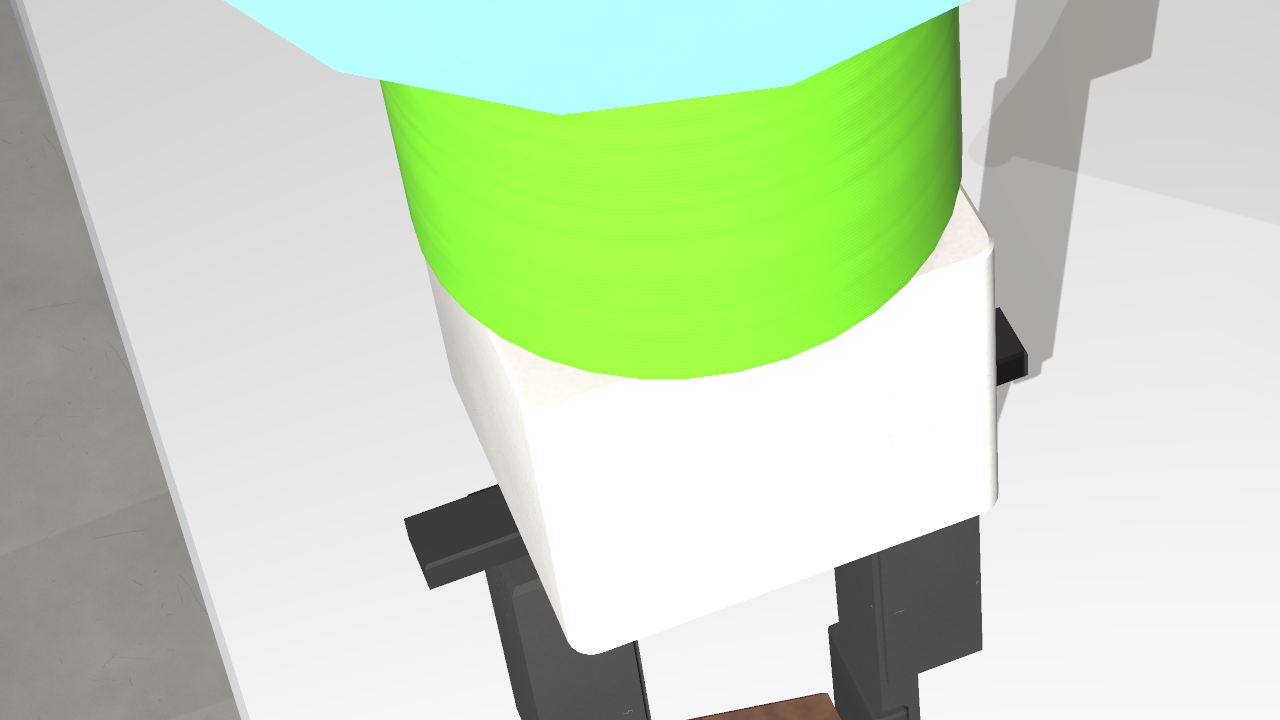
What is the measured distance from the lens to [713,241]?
0.386 m

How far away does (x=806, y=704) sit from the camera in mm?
559

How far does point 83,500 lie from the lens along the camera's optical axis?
67.15 inches

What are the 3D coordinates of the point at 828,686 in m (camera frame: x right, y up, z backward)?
(0.043, -0.074, -0.733)

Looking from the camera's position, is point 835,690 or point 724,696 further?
point 724,696

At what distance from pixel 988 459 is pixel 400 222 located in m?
0.403

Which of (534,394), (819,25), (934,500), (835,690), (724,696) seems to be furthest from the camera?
(724,696)

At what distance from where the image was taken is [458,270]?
41.0 cm

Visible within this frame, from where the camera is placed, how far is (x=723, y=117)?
1.215 ft

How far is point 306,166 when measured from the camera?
0.851 m

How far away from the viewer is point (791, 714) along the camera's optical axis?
1.828 feet

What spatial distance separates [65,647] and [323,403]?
2.901ft

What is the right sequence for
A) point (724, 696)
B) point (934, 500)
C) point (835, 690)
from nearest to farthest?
point (934, 500) < point (835, 690) < point (724, 696)

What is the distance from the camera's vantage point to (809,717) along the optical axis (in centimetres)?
55.7

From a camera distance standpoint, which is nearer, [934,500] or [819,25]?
[819,25]

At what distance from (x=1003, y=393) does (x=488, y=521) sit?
1.086 feet

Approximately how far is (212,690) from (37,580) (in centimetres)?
12.3

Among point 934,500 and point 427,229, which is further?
point 934,500

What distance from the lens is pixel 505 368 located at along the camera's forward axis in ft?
1.359

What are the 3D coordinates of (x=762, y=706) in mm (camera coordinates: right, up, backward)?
(21, -60, -557)

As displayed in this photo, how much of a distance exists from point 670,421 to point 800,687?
0.323m

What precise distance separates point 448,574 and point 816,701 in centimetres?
11.3

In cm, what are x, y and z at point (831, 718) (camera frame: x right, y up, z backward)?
(3.3, -6.2, -55.8)
